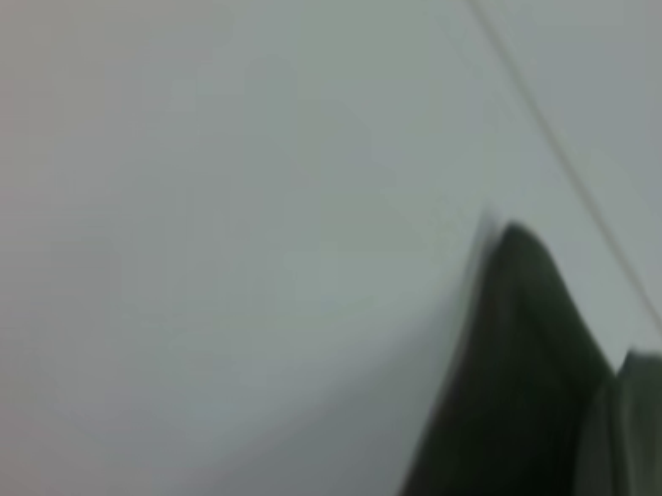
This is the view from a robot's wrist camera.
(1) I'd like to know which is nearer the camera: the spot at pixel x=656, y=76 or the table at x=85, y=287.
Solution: Should be the table at x=85, y=287.
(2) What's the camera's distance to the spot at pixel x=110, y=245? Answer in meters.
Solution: Close to 0.194 meters.
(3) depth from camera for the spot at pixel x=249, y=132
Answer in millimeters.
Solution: I'd say 237 millimeters.
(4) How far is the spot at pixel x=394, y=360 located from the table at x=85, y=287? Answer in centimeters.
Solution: Close to 9.2 centimeters.
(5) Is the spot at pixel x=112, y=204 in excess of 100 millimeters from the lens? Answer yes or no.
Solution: Yes.
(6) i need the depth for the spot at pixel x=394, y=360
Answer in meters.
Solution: The spot at pixel x=394, y=360 sits about 0.253 meters away.
